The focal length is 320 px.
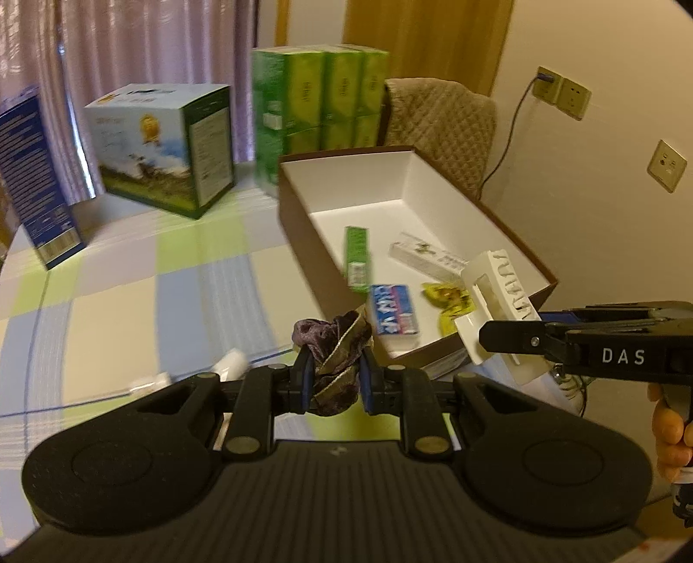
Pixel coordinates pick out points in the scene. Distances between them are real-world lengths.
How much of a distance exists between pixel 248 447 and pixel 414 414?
0.04 meters

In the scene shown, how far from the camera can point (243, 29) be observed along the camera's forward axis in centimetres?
100.2

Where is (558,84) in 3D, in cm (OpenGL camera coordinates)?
(57.1, 49.6, -58.3)

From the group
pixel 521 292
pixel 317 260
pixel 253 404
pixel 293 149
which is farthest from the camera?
pixel 293 149

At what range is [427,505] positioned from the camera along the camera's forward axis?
0.04 metres

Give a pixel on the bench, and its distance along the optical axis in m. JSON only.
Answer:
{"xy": [130, 277], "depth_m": 0.409}

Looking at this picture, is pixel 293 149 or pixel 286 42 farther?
pixel 286 42

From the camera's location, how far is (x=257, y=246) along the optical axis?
485 mm

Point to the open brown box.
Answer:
[511, 230]

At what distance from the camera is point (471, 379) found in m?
0.09

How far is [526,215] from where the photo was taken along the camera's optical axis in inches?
33.05

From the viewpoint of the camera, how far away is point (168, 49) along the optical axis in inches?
37.80

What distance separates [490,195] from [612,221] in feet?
1.38

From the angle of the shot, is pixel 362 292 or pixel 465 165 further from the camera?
pixel 465 165

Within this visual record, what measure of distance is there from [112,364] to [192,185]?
29.5 cm

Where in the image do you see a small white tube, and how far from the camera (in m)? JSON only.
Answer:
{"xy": [232, 364], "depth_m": 0.323}

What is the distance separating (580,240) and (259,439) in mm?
929

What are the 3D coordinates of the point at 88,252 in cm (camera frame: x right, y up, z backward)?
(-42.8, 3.9, -42.9)

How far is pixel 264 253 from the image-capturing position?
18.70 inches

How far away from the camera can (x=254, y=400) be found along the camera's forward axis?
0.262 ft
